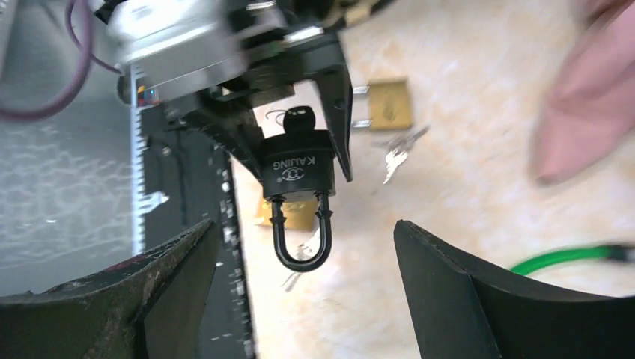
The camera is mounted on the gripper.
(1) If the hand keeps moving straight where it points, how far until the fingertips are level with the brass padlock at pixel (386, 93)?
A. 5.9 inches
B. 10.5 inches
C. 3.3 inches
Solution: B
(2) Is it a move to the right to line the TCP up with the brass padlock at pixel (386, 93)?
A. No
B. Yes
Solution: B
